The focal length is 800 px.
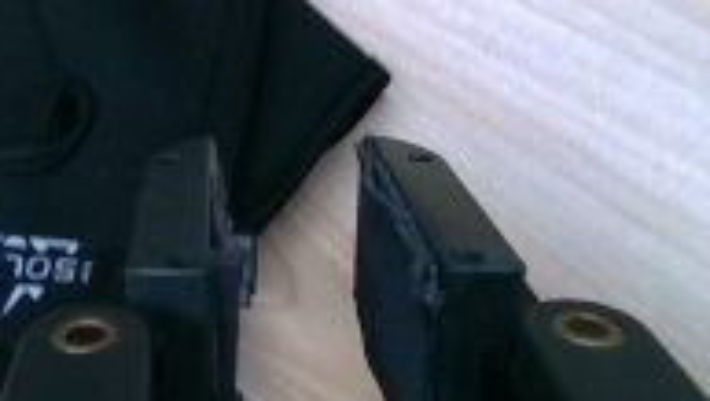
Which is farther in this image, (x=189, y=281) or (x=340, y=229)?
(x=340, y=229)

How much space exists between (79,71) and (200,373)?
0.098 metres

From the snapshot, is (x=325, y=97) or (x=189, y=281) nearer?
(x=189, y=281)

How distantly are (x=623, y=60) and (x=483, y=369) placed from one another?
0.402ft

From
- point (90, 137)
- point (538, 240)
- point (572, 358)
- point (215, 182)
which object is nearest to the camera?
point (572, 358)

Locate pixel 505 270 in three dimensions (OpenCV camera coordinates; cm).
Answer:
(1.3, 0.6, 7.4)

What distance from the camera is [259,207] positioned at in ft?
0.542

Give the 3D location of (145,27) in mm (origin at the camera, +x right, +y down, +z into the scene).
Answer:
(-42, -35, 156)

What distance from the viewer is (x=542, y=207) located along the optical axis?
174mm

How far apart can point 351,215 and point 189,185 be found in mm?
87

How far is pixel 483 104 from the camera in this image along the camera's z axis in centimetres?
17.9

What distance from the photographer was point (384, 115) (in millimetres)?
179

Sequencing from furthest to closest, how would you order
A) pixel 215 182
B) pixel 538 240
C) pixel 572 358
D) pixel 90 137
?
pixel 538 240
pixel 90 137
pixel 215 182
pixel 572 358

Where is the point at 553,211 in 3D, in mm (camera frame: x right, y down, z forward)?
(40, 2, 174)

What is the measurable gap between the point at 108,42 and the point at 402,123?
0.216ft

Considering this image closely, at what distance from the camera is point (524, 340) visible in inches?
2.89

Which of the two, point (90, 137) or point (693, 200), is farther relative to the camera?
point (693, 200)

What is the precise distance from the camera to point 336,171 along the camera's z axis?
6.93 inches

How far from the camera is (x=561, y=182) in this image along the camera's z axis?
0.176 metres

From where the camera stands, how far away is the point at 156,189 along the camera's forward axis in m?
0.088

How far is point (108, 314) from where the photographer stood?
7.0cm

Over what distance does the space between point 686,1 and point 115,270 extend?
0.134m

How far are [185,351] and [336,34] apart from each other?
4.37 inches
